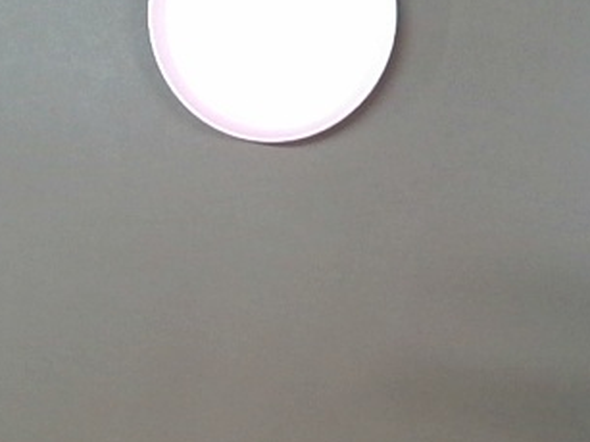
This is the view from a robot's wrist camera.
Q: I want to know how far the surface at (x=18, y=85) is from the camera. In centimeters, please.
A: 64.3 cm
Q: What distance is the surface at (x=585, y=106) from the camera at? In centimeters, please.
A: 61.1 cm
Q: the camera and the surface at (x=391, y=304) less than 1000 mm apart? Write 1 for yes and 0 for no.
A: 1
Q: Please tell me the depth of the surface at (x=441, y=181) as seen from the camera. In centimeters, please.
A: 62.5 cm
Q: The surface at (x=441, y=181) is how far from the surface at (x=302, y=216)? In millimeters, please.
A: 119 mm
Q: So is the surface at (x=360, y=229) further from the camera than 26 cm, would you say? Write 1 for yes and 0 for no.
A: 1
